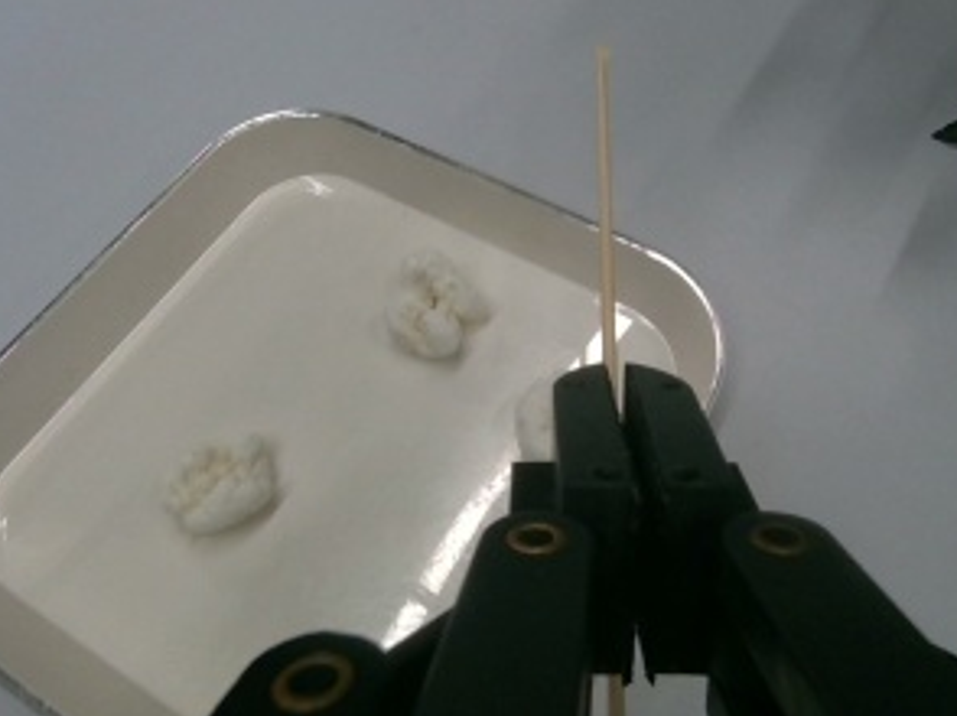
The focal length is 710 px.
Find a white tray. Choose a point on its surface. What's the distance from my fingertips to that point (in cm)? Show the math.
Where the fingertips would meet: at (604, 431), depth ≈ 11.4 cm
White tray: at (209, 340), depth ≈ 18.5 cm
Forward = object depth − fingertip depth = 18.5 − 11.4 = 7.1 cm
Right of the fingertips ≈ -9.8 cm
Down from the fingertips ≈ -1.9 cm
Total distance = √(forward² + right² + down²) = √(7.1² + (-9.8)² + (-1.9)²) = 12.2 cm
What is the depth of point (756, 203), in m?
0.20
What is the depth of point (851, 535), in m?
0.16
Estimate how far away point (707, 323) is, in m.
0.17
